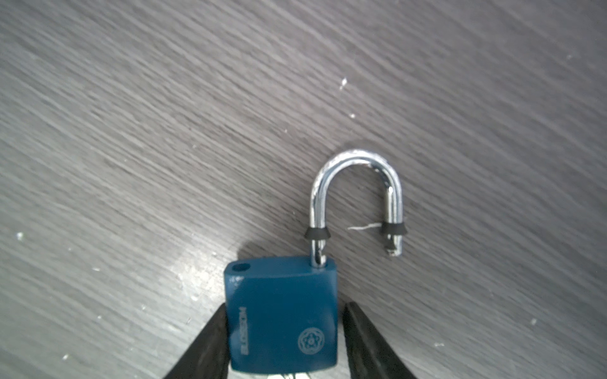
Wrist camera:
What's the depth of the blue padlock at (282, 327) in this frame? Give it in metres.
0.079 metres

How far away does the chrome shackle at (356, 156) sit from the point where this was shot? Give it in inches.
3.3 inches

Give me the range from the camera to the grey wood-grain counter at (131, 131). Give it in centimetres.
8.9 centimetres

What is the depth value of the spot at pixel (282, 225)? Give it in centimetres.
9.3 centimetres

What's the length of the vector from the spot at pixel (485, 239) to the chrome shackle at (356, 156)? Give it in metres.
0.067 metres

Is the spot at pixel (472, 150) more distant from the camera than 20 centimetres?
no

